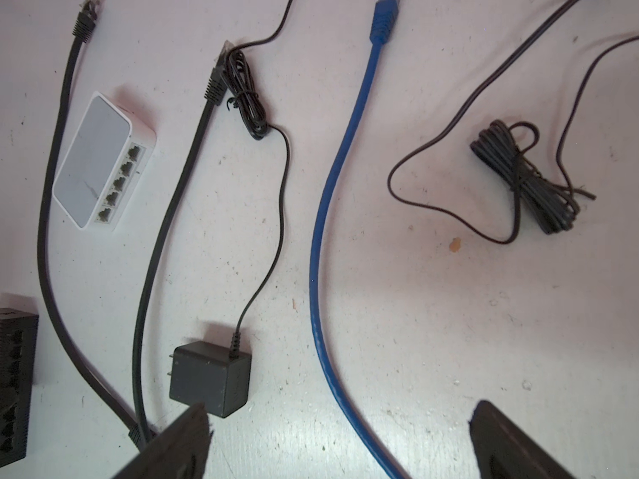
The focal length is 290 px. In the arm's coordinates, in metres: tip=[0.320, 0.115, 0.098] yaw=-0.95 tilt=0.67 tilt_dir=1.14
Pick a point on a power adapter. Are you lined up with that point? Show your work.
Power adapter: pixel (209, 373)
Spot straight below the gripper: (384, 356)
Gap right in the image ≈ -0.112 m
Gap up in the image ≈ -0.012 m
Image right, in the arm's axes = (cos(yaw), sin(yaw)) = (cos(-0.95), sin(-0.95)) = (0.582, -0.813)
Image up, in the arm's axes = (-sin(yaw), cos(yaw)) = (0.813, 0.582)
Move = gap right × image right + gap up × image up = -0.112 × (0.582, -0.813) + (-0.012) × (0.813, 0.582) = (-0.075, 0.084) m
Goal = tip + move = (0.320, 0.115) + (-0.075, 0.084) = (0.245, 0.199) m
Length of the move = √((-0.075)² + 0.084²) = 0.113 m
Lined up (within 0.02 m)? 0.113 ≥ 0.02, so no
